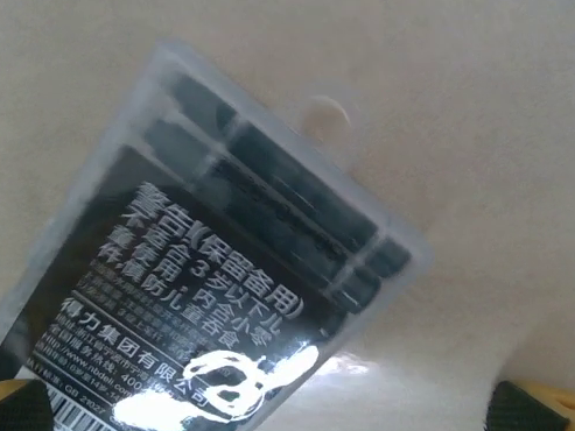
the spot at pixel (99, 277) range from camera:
9 cm.
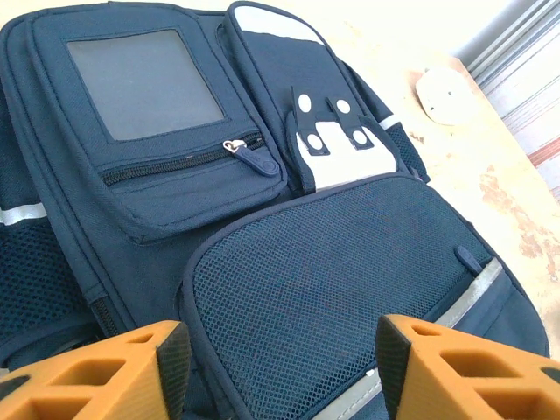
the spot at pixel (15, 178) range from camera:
19 cm.
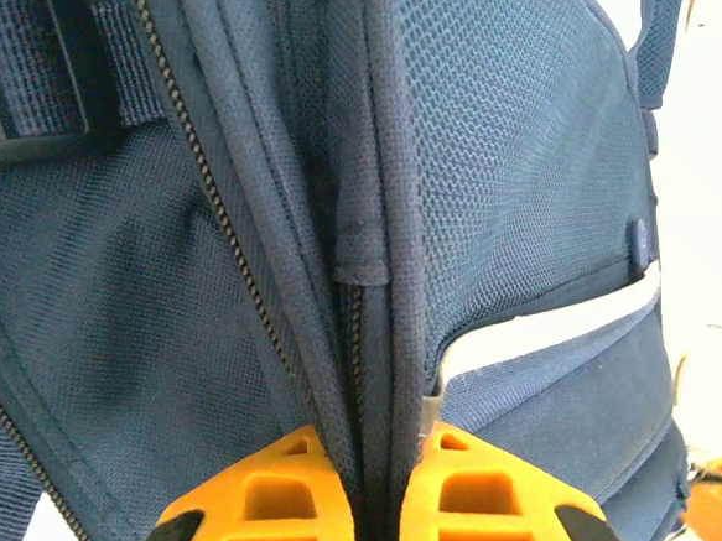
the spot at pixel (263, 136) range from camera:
7 cm.
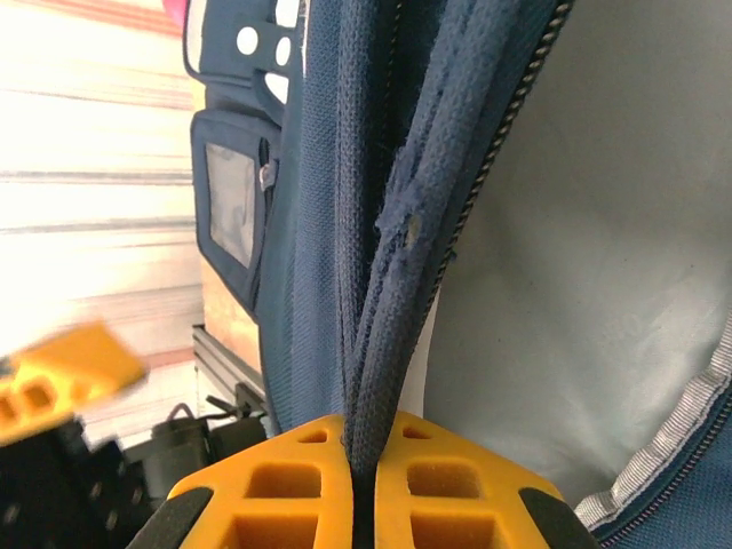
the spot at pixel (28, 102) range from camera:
58 cm.
